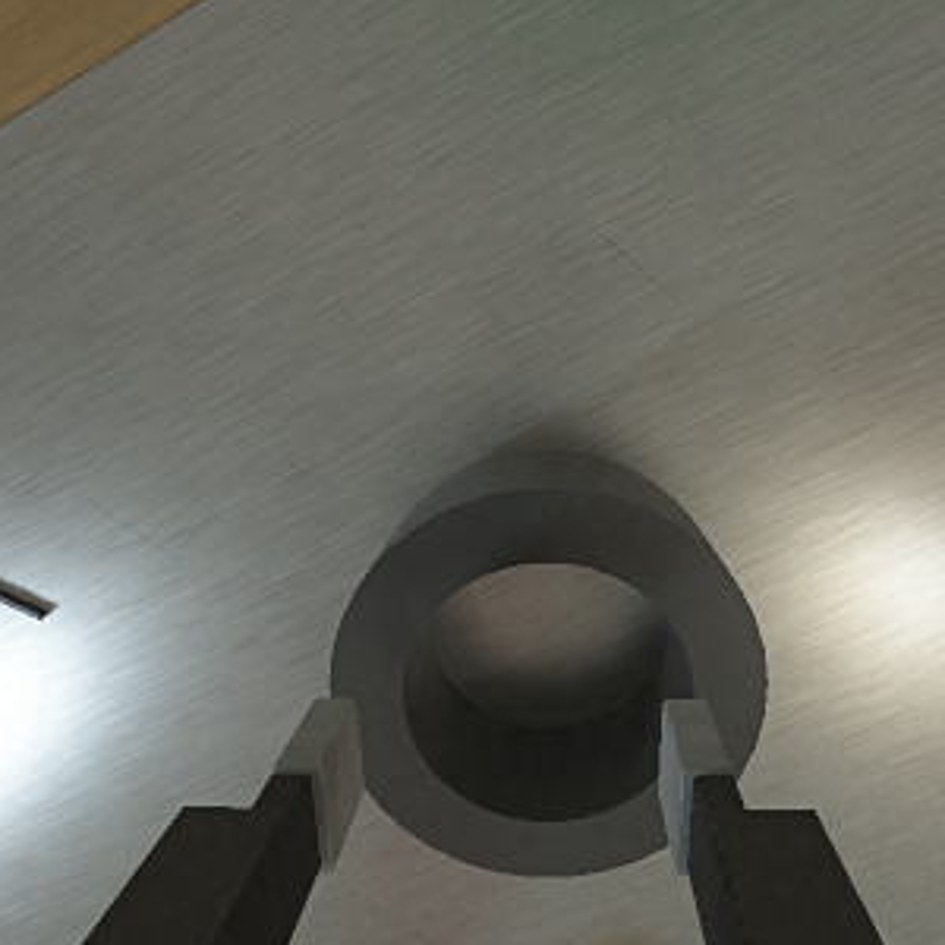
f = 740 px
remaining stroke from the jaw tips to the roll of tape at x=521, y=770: 5.2cm.
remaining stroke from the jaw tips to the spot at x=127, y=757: 7.6cm.
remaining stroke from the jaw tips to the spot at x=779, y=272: 7.9cm.
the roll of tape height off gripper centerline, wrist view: 4.2cm down.
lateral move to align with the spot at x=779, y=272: 7.2cm to the right.
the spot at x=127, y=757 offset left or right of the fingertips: 13.7cm to the left.
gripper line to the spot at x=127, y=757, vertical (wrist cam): 5.6cm down.
